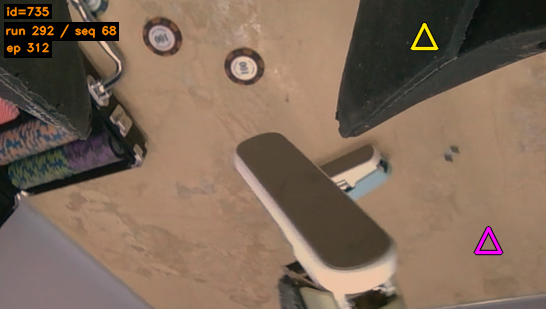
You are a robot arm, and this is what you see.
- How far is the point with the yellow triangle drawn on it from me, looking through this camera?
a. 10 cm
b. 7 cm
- a
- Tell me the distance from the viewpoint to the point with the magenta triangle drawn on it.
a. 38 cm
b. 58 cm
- b
